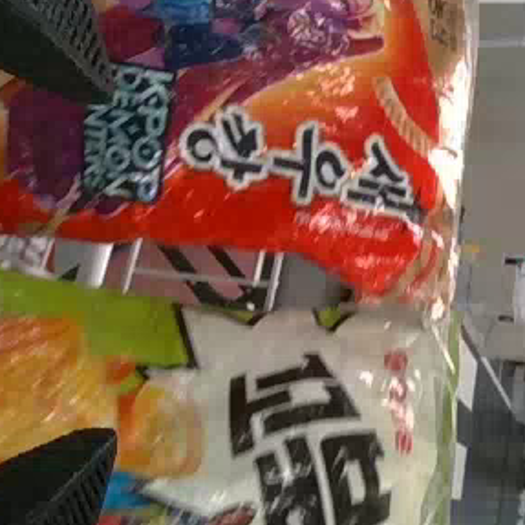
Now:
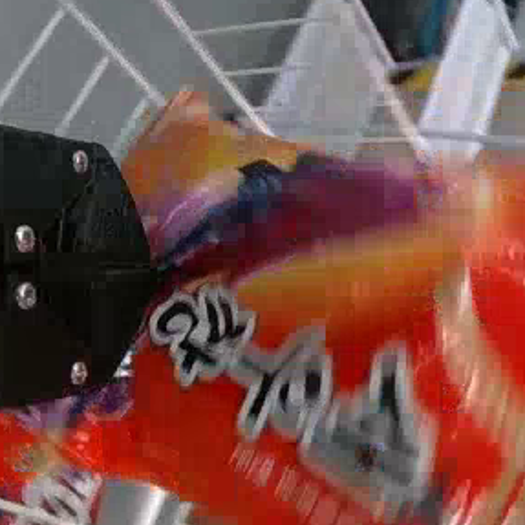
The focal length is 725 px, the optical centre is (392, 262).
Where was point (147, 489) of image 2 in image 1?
[94, 246]
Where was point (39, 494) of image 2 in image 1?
[1, 245]
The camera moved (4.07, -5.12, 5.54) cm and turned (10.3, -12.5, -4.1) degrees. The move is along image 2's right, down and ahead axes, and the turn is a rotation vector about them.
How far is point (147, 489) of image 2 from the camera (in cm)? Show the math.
In image 1: (94, 246)
Lens distortion: small
With the camera's turn undone = (94, 246) rotated by (-10.3, 12.5, 4.1) degrees = (262, 360)
Disparity in y = 360 - 489 = -129 px
Pixels from centre = 360 - 262 = 98 px
Depth = (focal length · move down - pixels from centre · move ahead) / disparity = (725 · (-5.12) - 98 · 5.54) / (-129) = (-3712 - 542.92) / (-129) = -4254.92 / (-129) = 33.0 cm
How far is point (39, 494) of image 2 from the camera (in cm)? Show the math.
In image 1: (1, 245)
Lens distortion: small
With the camera's turn undone = (1, 245) rotated by (-10.3, 12.5, 4.1) degrees = (182, 352)
Disparity in x = 182 - 39 = 143 px
Pixels from centre = 182 - 392 = -210 px
Depth = (focal length · move right - pixels from centre · move ahead) / disparity = (725 · 4.07 - (-210) · 5.54) / 143 = (2950.75 - (-1163.4)) / 143 = 4114.15 / 143 = 28.8 cm
